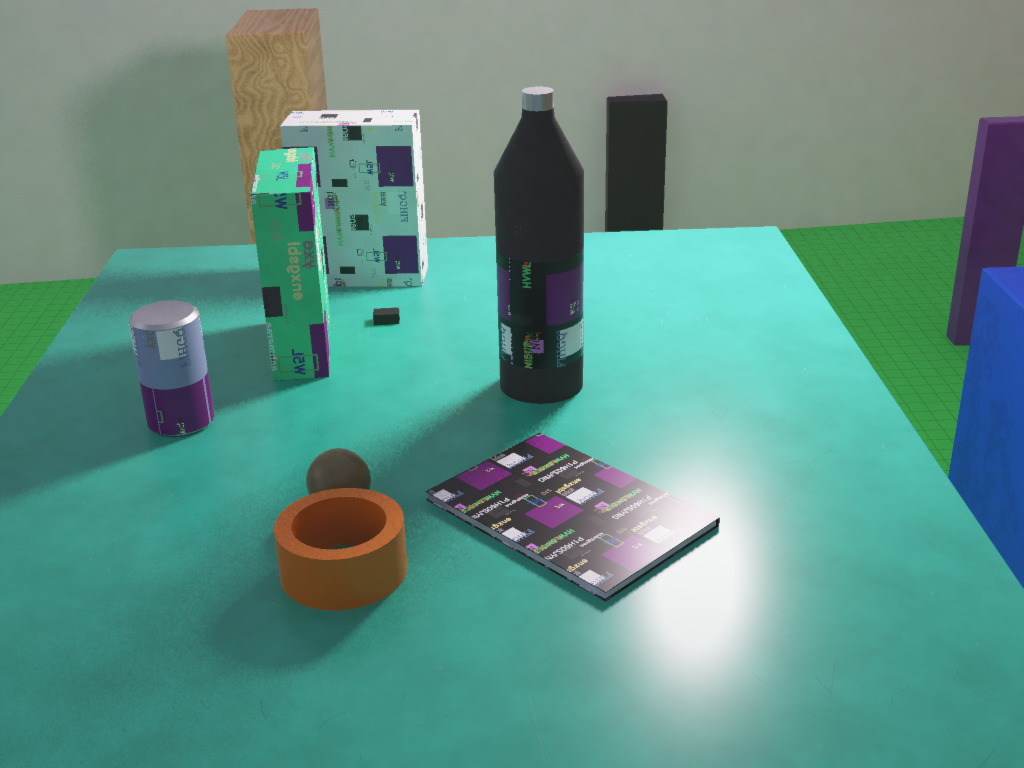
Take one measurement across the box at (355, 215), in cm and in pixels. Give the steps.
True span ~ 21.7 cm
Edge pixels: (349, 110), (359, 286)
Span in pixels = sqrt((359 - 349)**2 + (286 - 110)**2) = 176 px
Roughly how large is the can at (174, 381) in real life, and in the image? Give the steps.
True span ~ 13.3 cm
Edge pixels: (160, 301), (184, 435)
Span in pixels = sqrt((184 - 160)**2 + (435 - 301)**2) = 136 px
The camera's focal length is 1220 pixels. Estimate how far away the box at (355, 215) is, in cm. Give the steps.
Depth = focal length * true span / span in pixels = 1220 * 21.7 / 176 = 150.4 cm
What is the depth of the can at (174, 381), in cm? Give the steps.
Depth = focal length * true span / span in pixels = 1220 * 13.3 / 136 = 119.3 cm
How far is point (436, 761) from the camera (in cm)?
81.1
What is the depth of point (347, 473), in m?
1.051
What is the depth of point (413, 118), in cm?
147.0
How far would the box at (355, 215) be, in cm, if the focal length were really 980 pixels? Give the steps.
Depth = focal length * true span / span in pixels = 980 * 21.7 / 176 = 120.8 cm
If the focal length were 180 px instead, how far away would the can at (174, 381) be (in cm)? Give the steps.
Depth = focal length * true span / span in pixels = 180 * 13.3 / 136 = 17.6 cm
